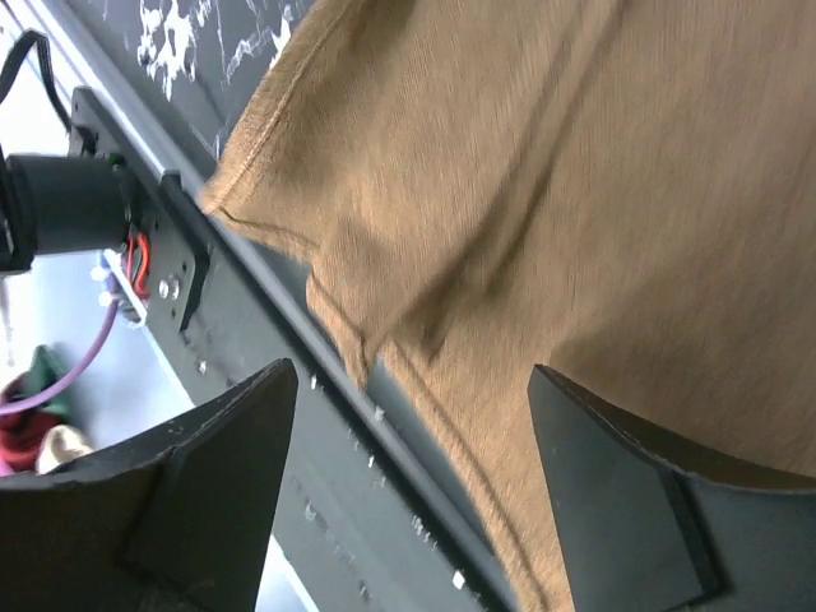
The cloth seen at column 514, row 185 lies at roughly 155 mm from the camera.
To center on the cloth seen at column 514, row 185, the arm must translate right.
